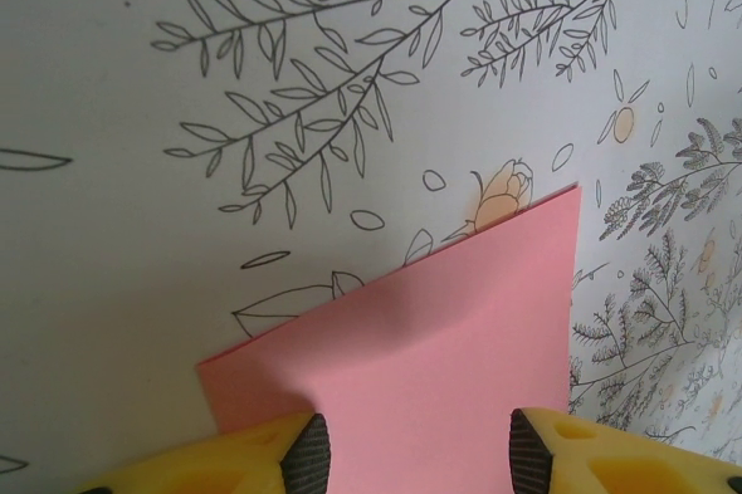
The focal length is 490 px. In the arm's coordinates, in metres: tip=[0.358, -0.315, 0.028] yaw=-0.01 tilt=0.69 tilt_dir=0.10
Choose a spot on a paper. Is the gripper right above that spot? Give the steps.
Paper: pixel (428, 352)
Where the gripper would land: (381, 401)
Offset right in the image: about 0.012 m
Offset up in the image: about 0.007 m
Image right, in the arm's axes = (cos(yaw), sin(yaw)) = (cos(-0.01), sin(-0.01)) = (1.000, -0.010)
Image up, in the arm's axes = (-sin(yaw), cos(yaw)) = (0.010, 1.000)
Move = offset right * image right + offset up * image up = 0.012 * (1.000, -0.010) + 0.007 * (0.010, 1.000) = (0.012, 0.007) m
Goal = tip + move = (0.358, -0.315) + (0.012, 0.007) = (0.370, -0.308) m
Length of the move = sqrt(0.012^2 + 0.007^2) = 0.014 m
Lined up (within 0.02 m)? 0.014 < 0.02, so yes
